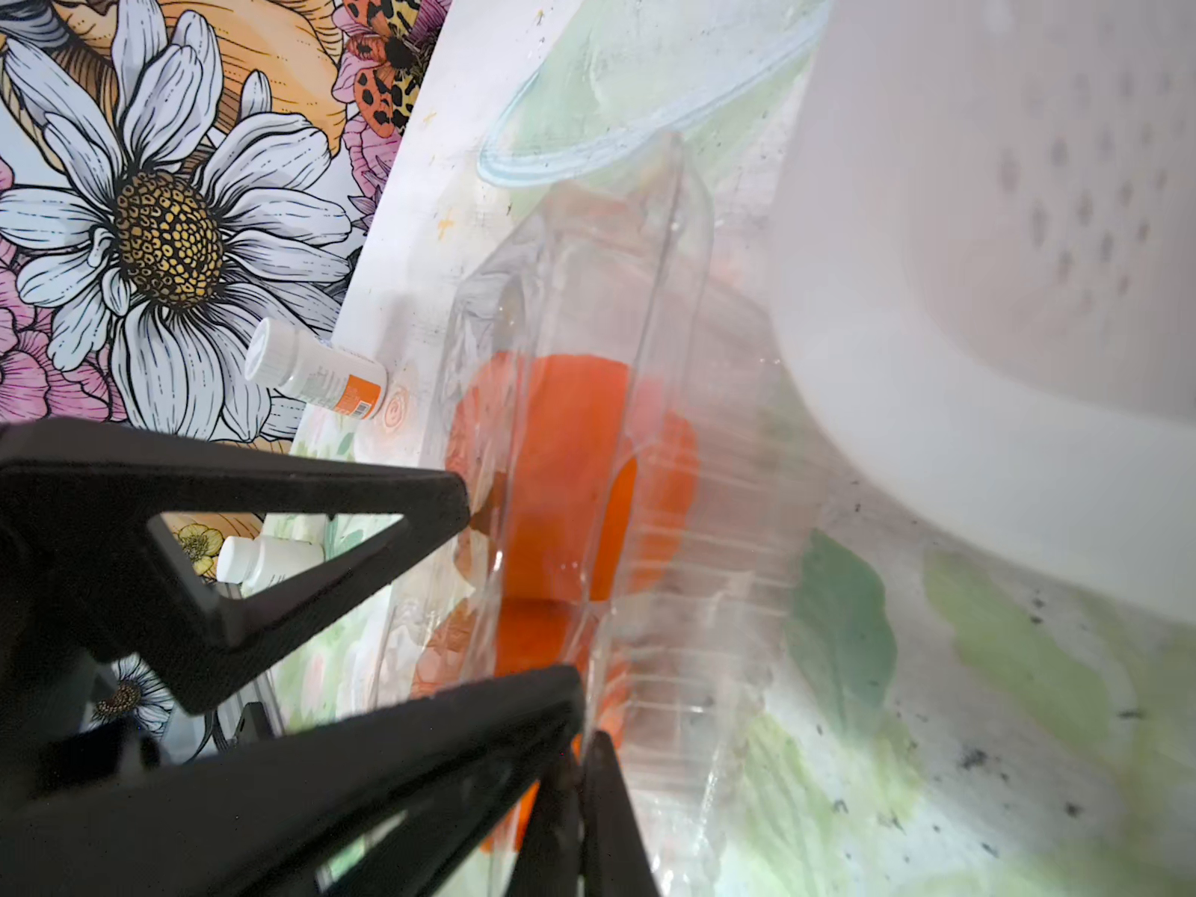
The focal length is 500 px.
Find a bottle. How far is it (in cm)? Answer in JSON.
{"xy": [292, 362], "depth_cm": 32.0}
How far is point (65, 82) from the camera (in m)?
0.369
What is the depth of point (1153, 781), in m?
0.099
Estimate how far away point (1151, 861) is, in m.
0.098
